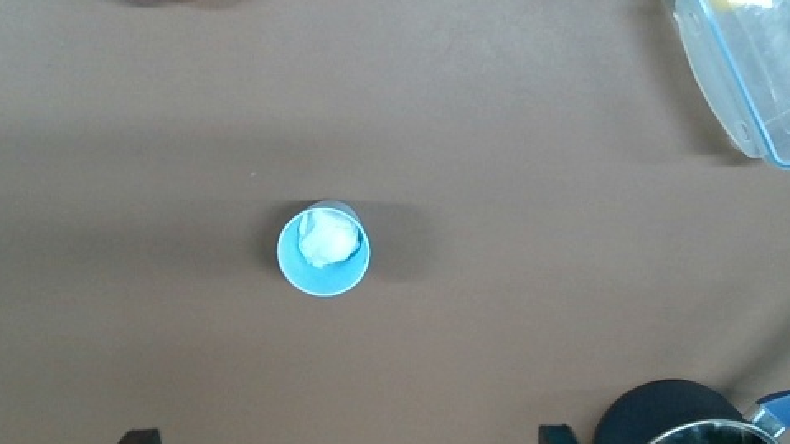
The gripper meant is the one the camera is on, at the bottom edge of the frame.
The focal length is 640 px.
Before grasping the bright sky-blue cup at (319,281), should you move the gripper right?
No
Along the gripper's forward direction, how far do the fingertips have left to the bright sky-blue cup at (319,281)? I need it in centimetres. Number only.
40.2
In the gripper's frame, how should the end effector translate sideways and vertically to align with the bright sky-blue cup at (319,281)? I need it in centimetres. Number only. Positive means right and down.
(-5.3, 5.7)
